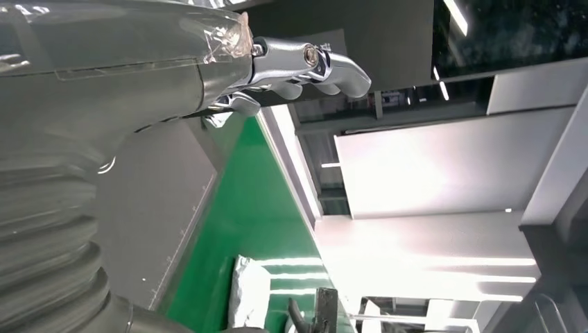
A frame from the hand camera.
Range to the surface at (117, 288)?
About 337 mm.
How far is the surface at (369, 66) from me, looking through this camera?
About 354 mm.
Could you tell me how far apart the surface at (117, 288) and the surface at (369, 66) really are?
About 386 mm.
